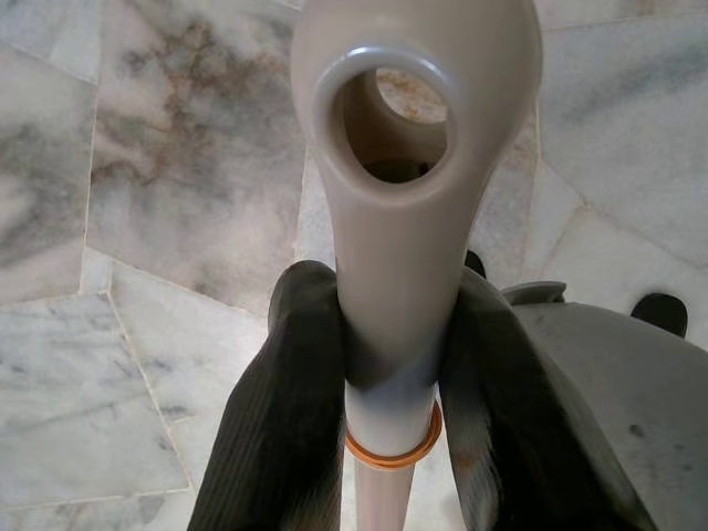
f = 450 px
dist the spot at x=27, y=381 to the spot at x=27, y=321 in inches? Roughly is fine. Number only. 4
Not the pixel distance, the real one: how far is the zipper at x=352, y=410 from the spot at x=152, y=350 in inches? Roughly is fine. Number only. not in view
